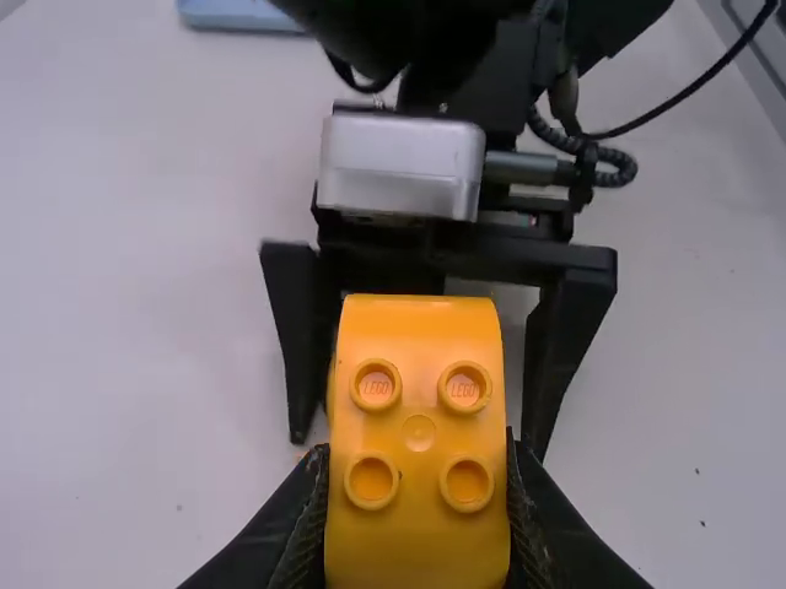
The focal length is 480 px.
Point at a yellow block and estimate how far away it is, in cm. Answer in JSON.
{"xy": [415, 389], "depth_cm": 8.8}
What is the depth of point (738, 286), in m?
0.25
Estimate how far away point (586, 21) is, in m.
0.19
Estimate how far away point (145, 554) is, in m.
0.17
